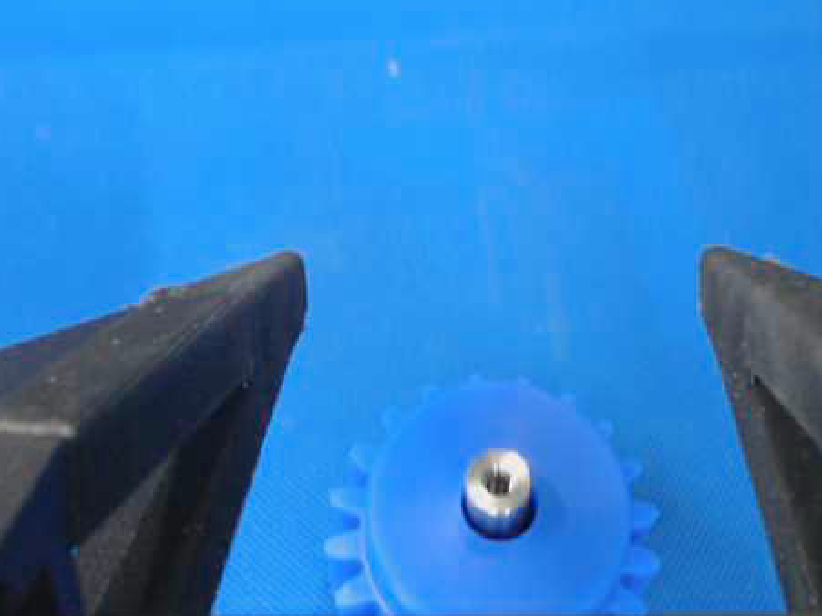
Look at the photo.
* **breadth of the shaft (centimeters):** 1.2
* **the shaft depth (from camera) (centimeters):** 20.4
